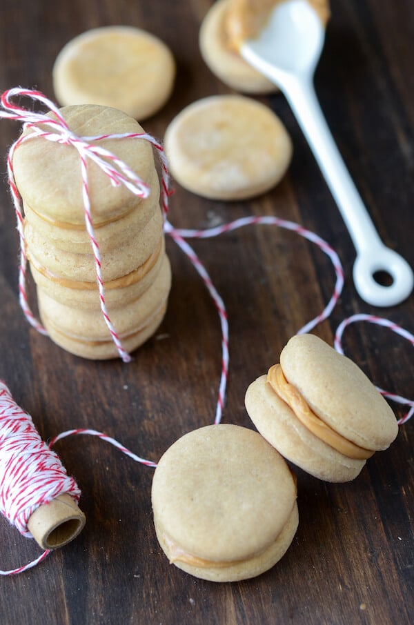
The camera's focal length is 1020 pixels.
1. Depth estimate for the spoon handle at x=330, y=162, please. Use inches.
16.7 in
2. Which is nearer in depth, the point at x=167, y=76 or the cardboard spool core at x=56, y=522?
the cardboard spool core at x=56, y=522
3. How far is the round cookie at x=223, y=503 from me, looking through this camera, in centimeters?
33.2 cm
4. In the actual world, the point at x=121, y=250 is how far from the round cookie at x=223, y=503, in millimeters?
89 mm
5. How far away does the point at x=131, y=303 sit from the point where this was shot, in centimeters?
36.6 cm
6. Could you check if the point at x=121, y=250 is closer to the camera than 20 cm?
nope
